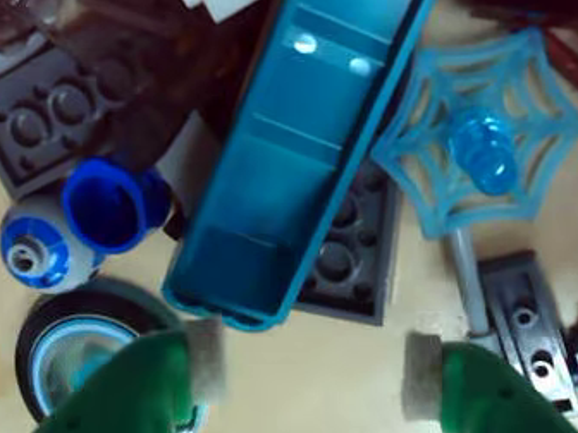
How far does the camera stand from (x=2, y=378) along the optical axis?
0.703 feet

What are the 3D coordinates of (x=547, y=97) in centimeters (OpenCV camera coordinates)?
(6.6, -3.1, 15.1)

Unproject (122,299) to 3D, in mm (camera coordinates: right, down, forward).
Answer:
(-52, 26, 191)

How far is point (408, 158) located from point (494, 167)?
0.072 ft

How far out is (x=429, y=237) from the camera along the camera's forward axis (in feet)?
0.546

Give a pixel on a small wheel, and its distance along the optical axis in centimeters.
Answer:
(73, 354), 19.3 centimeters

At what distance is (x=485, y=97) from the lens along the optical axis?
0.496 feet

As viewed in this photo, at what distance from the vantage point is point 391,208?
0.158m

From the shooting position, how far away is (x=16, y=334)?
20.6cm

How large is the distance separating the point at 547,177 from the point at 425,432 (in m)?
0.089

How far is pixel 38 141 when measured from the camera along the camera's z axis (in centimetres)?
17.1

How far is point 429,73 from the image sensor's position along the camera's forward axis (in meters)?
0.150

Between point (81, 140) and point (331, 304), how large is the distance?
0.083 m

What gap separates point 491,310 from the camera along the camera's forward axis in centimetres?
16.8
